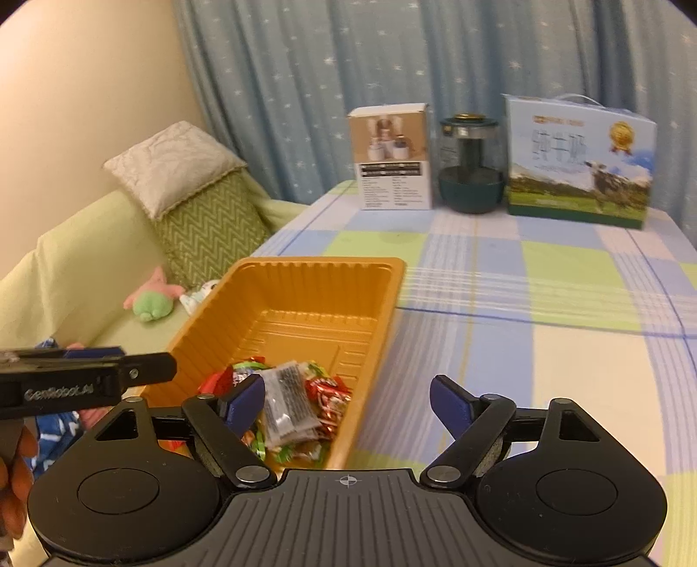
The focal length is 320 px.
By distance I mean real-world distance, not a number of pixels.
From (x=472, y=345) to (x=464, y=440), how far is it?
26.4 cm

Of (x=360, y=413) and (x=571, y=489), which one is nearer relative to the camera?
(x=571, y=489)

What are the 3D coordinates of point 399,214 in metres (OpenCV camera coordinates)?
(0.092, -0.156, 0.566)

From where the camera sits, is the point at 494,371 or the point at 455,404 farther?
the point at 494,371

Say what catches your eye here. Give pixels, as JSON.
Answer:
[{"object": "clear packet", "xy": [288, 401]}]

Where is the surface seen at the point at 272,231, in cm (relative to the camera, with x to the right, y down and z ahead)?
(-31.3, -28.9, 129.6)

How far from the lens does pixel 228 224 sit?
3.719ft

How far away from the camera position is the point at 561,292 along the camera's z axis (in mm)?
340

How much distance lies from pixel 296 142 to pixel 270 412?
115.4 cm

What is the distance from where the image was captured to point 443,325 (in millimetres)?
343

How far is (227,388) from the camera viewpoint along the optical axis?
28.4 centimetres

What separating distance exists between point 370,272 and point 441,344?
0.11 meters

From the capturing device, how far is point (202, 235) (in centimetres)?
107.9

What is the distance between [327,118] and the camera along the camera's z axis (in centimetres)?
95.7

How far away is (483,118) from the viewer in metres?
0.45

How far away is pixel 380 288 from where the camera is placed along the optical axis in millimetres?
351

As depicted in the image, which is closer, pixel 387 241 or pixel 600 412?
pixel 600 412

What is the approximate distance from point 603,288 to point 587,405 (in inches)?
7.37
